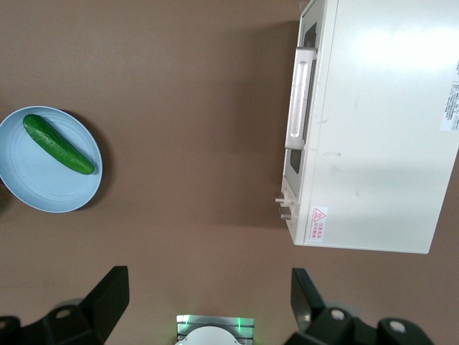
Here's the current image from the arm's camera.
2 cm wide hole, the cucumber at pixel (39,129) pass or not
Yes or no?
no

Which is closer to where the photo was taken from, the silver bar handle at pixel (305,55) or the plate at pixel (41,182)?
That would be the silver bar handle.

Estimate the camera's range to the cucumber at pixel (39,129).
Maybe 53 cm.

